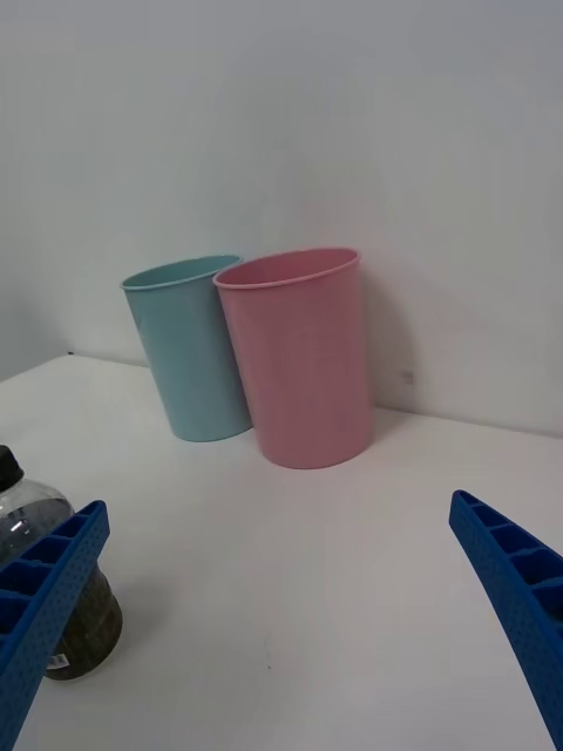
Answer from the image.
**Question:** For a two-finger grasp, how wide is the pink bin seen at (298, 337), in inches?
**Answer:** Around 5.7 inches

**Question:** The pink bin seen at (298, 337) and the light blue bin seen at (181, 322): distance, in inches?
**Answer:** Around 6.6 inches

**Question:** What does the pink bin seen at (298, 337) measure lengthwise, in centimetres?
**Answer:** Around 26.6 centimetres

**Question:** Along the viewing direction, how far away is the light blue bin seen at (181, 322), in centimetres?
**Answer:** Around 56.0 centimetres

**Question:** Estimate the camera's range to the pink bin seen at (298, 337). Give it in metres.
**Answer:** Around 0.469 metres

